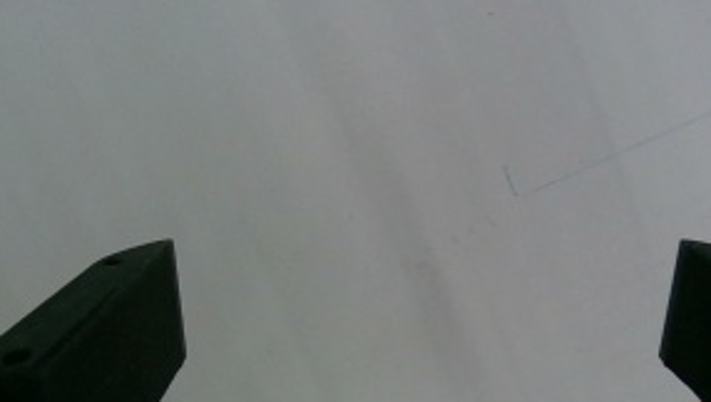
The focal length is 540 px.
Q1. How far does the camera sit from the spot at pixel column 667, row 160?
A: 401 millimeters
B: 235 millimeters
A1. B: 235 millimeters

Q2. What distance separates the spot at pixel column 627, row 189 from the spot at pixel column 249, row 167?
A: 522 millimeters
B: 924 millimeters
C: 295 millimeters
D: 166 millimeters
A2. D: 166 millimeters

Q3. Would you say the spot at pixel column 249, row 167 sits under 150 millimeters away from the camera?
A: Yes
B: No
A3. B: No

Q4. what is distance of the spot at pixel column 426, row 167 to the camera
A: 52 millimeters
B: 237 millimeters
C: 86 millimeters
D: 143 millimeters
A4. B: 237 millimeters

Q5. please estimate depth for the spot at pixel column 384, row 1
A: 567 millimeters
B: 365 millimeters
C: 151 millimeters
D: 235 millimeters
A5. D: 235 millimeters

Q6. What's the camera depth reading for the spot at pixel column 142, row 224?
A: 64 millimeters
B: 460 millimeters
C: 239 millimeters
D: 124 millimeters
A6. C: 239 millimeters

